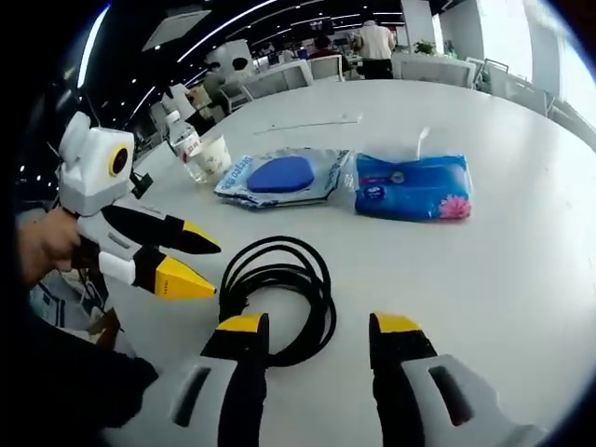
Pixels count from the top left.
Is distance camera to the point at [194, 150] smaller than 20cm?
no
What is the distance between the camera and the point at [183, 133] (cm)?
30.2
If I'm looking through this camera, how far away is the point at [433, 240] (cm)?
18.1
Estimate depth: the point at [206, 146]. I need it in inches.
13.4
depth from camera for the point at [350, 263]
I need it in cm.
19.2
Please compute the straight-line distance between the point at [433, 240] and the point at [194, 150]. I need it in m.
0.438
